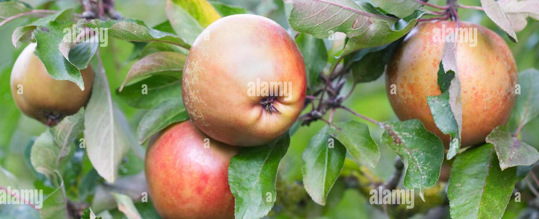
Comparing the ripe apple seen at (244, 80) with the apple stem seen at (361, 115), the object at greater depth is the apple stem.
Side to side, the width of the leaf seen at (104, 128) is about 2.8cm.
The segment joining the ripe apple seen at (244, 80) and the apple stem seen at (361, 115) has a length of 10.3cm.
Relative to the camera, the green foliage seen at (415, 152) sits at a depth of 39.8cm.
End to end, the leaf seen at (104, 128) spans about 8.0cm.
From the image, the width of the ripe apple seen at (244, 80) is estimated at 6.9cm.
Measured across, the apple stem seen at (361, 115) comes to 0.2cm.
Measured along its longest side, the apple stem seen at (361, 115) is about 2.8cm.
